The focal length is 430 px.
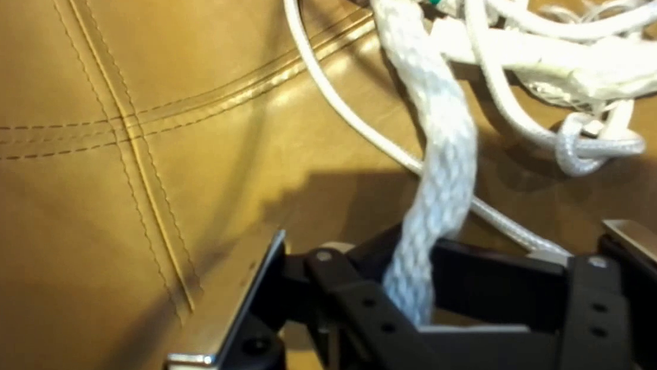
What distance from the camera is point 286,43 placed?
200mm

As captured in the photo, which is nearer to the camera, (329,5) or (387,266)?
(387,266)

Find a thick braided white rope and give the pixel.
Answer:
(446,146)

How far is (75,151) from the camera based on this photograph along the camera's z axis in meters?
0.189

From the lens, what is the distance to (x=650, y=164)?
0.549ft

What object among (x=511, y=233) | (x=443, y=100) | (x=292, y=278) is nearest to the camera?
(x=292, y=278)

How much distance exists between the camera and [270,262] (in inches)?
4.72

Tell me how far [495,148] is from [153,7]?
0.172 metres

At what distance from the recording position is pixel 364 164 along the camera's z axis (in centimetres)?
19.1

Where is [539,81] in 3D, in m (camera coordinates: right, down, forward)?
(0.082, -0.040, 0.168)

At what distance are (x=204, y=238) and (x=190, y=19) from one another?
0.104 m

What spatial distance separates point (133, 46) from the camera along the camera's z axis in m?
0.211

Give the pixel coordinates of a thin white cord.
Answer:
[343,107]

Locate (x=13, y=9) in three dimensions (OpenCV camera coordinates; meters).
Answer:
(-0.138, -0.077, 0.193)

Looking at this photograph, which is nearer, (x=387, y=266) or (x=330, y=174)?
(x=387, y=266)

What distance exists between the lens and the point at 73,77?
0.198 meters

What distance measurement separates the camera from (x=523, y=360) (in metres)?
0.084

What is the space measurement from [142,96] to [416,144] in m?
0.131

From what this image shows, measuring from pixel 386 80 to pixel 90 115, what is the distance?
13.2 cm
